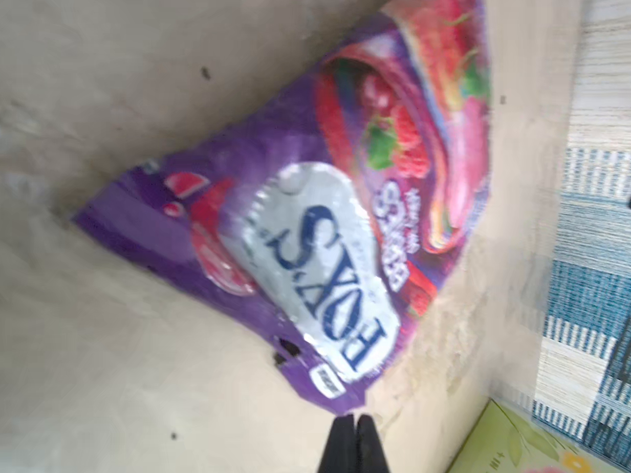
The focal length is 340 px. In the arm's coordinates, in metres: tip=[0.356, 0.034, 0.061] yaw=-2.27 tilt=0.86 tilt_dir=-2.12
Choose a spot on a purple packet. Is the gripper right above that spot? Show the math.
Purple packet: at (308, 221)
Where the gripper would land: (249, 359)
Error right in the picture ≈ 0.005 m
Error up in the picture ≈ 0.054 m
Picture right, in the arm's axes = (cos(yaw), sin(yaw)) = (cos(-2.27), sin(-2.27)) = (-0.644, -0.765)
Picture up, in the arm's axes = (-sin(yaw), cos(yaw)) = (0.765, -0.644)
Move = error right × picture right + error up × picture up = 0.005 × (-0.644, -0.765) + 0.054 × (0.765, -0.644) = (0.038, -0.039) m
New position = tip + move = (0.356, 0.034) + (0.038, -0.039) = (0.394, -0.005) m
Distance to move = √(0.038² + (-0.039)²) = 0.054 m
Lined up (within 0.02 m)? 0.054 ≥ 0.02, so no
